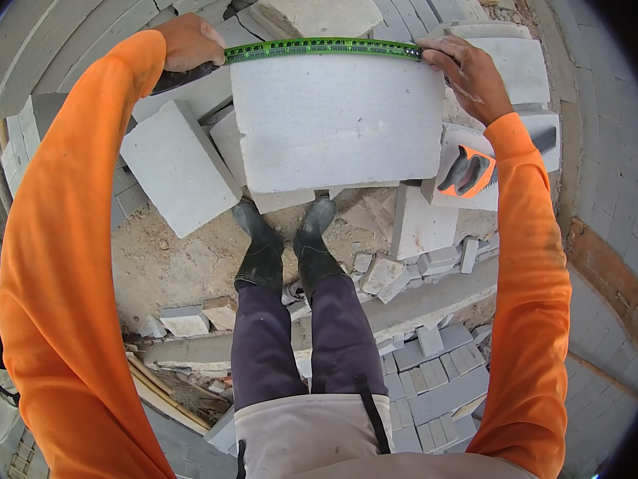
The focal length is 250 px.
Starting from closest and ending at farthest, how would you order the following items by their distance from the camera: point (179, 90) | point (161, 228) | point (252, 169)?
1. point (252, 169)
2. point (179, 90)
3. point (161, 228)

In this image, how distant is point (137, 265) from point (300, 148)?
1.180 metres

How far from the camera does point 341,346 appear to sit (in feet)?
1.649

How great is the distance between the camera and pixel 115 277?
102.6 centimetres

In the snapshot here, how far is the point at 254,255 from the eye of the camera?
80.2cm

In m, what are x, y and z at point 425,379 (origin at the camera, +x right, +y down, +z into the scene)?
(0.709, 0.894, 1.299)

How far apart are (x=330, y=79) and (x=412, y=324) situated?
1.178 meters

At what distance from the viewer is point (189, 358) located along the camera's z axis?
3.711ft

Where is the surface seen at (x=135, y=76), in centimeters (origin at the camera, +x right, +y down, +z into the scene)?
(-13.4, -12.6, 11.3)

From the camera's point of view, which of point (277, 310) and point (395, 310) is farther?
point (395, 310)

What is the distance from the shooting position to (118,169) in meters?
0.538

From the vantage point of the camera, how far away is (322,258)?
81.8cm

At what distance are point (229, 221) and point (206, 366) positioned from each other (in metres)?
0.826

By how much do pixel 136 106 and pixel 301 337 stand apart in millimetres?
1191

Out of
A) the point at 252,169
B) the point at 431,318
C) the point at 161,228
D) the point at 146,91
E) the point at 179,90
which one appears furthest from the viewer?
the point at 431,318

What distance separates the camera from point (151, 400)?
1.008 m

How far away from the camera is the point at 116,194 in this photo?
507mm

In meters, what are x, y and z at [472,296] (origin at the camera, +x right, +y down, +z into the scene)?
(0.863, 0.307, 1.147)

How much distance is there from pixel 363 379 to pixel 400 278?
82.3cm

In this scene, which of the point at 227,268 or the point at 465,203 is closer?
the point at 465,203

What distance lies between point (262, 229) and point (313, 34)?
711 millimetres

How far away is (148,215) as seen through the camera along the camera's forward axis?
3.022 feet
